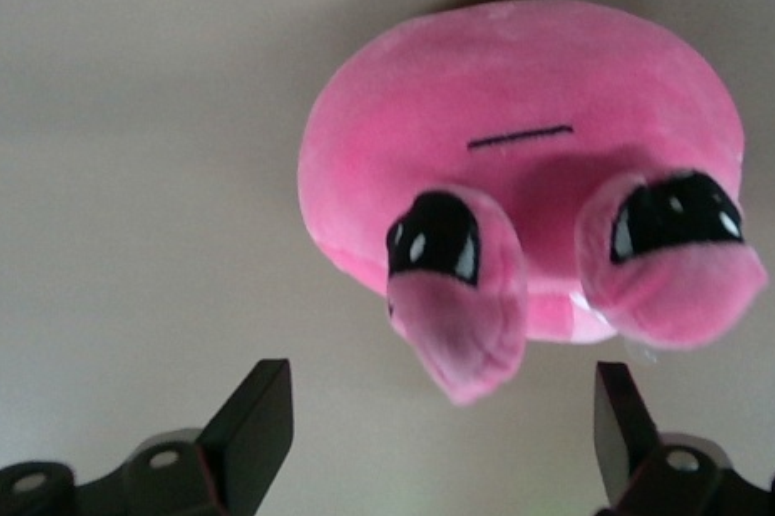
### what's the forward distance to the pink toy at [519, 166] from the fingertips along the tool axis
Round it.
2 in

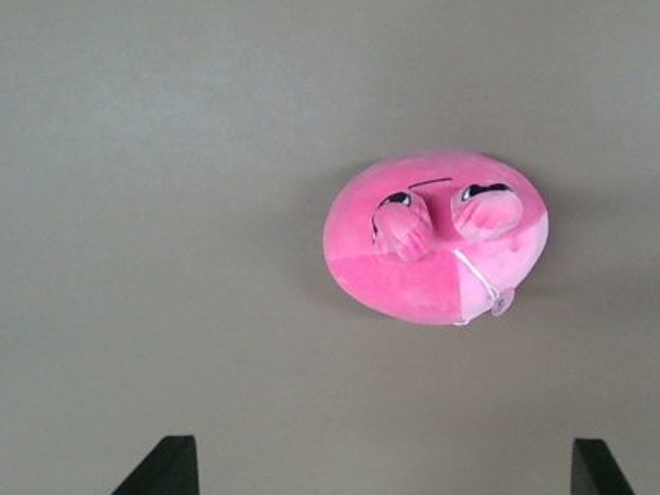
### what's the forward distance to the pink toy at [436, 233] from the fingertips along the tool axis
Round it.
12 in

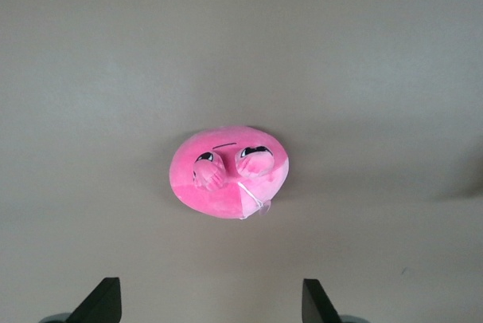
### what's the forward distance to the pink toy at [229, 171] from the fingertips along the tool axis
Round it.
11 in

